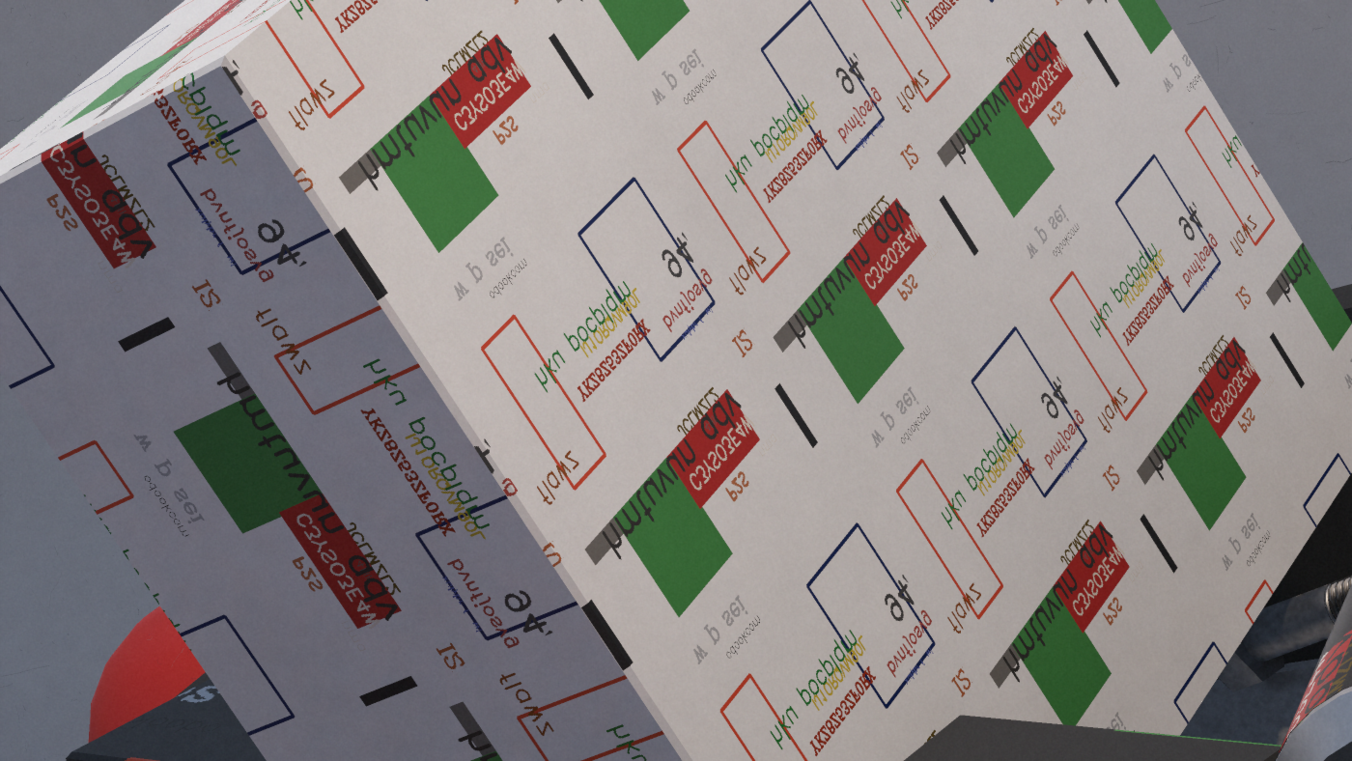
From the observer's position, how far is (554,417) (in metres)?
0.581

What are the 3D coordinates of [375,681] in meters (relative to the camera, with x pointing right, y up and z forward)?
(-0.039, -0.039, 0.597)

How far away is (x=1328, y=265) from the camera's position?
1.068 meters

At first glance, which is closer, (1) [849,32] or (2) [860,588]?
(2) [860,588]

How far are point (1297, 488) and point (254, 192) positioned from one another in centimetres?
20.9

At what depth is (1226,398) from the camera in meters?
0.700

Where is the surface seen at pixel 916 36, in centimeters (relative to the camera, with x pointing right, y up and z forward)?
(3.5, 5.0, 66.9)

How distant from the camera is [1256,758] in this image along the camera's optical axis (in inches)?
23.10

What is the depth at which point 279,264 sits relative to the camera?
0.569 metres

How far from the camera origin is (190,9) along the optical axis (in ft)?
2.079

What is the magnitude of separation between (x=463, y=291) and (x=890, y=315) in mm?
87

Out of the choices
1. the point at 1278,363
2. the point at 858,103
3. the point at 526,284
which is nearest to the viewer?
the point at 526,284

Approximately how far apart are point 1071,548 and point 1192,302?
2.43 inches

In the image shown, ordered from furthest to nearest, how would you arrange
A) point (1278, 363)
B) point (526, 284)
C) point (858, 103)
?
point (1278, 363) → point (858, 103) → point (526, 284)

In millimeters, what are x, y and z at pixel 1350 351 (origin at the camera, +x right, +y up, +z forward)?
(108, 5, 732)

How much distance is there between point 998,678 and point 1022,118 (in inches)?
3.72

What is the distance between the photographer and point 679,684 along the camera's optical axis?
0.582 metres

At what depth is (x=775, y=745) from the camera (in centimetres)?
59.3

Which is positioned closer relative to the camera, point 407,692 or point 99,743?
point 407,692

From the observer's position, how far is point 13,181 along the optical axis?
1.908 ft

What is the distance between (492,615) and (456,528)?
1.3cm

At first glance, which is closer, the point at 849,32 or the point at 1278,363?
the point at 849,32
